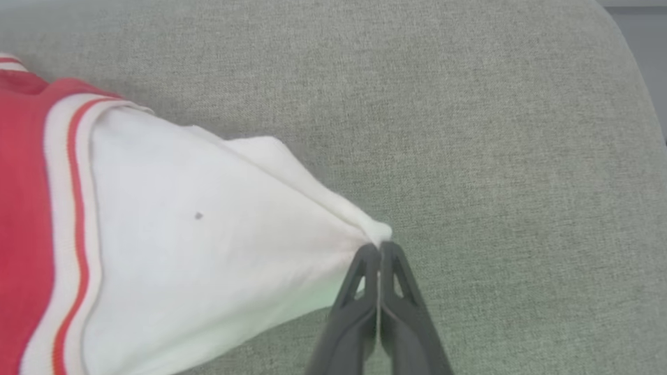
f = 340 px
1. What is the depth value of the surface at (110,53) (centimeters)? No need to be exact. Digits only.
22
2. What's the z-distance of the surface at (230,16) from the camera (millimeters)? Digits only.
217
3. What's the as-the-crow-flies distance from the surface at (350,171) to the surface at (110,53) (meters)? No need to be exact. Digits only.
0.16
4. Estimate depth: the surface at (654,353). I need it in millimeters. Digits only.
156
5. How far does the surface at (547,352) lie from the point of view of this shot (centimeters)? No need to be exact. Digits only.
16
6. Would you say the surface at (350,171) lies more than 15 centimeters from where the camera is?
Yes
